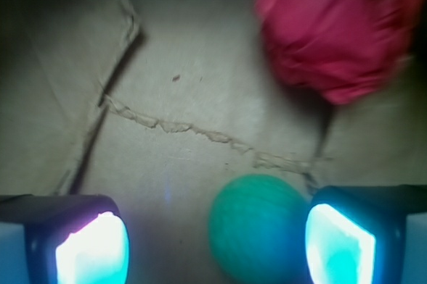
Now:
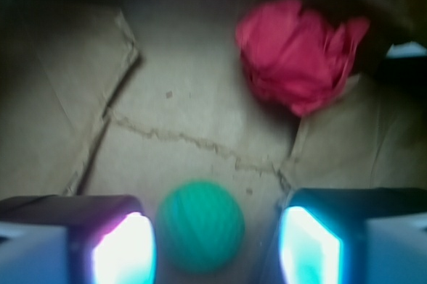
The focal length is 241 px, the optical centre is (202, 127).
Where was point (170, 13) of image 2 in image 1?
out of view
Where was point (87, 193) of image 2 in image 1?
[81, 193]
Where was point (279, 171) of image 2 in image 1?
[306, 170]
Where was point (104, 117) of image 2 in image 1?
[100, 106]
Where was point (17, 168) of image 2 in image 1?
[7, 163]
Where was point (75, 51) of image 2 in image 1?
[68, 28]
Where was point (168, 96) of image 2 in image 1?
[175, 81]
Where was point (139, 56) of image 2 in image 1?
[141, 32]
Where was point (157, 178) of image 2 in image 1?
[162, 177]
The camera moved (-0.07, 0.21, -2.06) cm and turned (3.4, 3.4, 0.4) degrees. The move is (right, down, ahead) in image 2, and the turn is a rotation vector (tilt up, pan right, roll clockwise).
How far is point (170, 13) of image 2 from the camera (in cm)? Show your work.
Match in image 1: out of view, so can't triangulate
Depth by eye ≈ 14.2 cm
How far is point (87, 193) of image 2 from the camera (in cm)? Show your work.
Match in image 1: (81, 193)
Lens distortion: small
Without the rotation = (81, 193) rotated by (-3.4, -3.4, -0.4) degrees = (61, 212)
Parallax in x = 61 − 87 = -26 px
Pixels from centre = 61 − 202 = -141 px
Depth = (focal length × move right − pixels from centre × move ahead) / parallax = (241 × (-0.07) − (-141) × (-2.06)) / (-26) = (-16.87 − 290.46) / (-26) = -307.33 / (-26) = 11.8 cm
